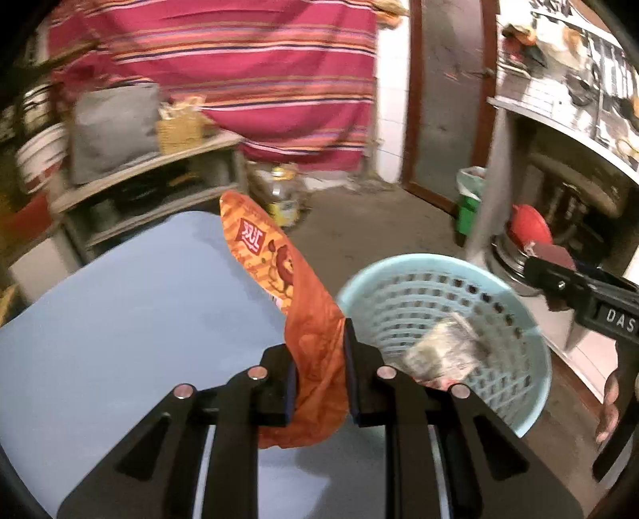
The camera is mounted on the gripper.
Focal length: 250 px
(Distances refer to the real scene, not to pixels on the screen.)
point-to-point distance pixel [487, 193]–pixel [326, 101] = 104.4 centimetres
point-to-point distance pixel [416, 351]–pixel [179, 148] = 90.2 centimetres
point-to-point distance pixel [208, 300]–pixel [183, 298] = 3.7 centimetres
